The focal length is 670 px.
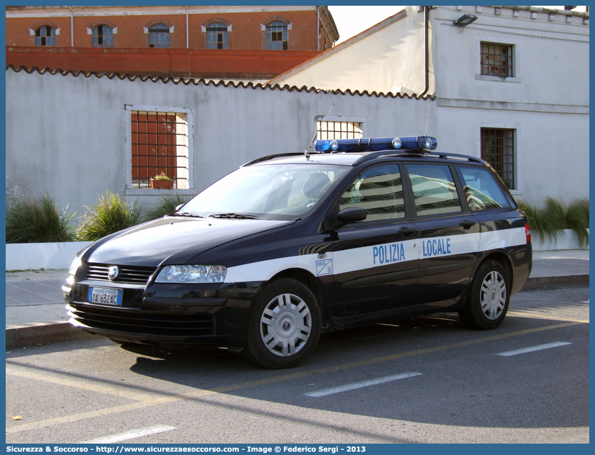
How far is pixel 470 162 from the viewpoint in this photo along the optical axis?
24.1 feet

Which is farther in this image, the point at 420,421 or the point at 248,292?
the point at 248,292

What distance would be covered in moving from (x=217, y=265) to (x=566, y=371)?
2938mm

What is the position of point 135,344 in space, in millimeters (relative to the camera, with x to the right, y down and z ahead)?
(-1448, 1049, 6020)

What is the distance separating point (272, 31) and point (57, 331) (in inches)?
1424

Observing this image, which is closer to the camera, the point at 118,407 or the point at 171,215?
the point at 118,407

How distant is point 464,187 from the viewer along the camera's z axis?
7.08 metres

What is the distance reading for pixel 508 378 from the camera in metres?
5.18

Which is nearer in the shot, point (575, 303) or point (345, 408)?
point (345, 408)

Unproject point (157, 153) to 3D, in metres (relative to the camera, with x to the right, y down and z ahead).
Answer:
(-3.11, -1.64, 14.91)

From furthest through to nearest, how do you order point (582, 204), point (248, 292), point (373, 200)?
1. point (582, 204)
2. point (373, 200)
3. point (248, 292)

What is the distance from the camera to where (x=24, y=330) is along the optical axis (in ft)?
21.1

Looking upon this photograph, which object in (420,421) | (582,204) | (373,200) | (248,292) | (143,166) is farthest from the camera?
(582,204)

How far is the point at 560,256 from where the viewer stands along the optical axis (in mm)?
15008

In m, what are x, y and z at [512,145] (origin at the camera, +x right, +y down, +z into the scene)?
(5.86, -2.24, 18.36)

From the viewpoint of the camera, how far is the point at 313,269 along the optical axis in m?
5.44

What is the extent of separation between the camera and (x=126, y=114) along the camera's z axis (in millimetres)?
13781

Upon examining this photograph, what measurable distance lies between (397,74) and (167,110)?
286 inches

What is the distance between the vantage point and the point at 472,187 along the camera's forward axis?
7.20 meters

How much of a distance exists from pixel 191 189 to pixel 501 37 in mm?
9642

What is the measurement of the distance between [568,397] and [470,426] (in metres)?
1.07

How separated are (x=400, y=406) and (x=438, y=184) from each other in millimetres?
2950

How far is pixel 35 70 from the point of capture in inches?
511
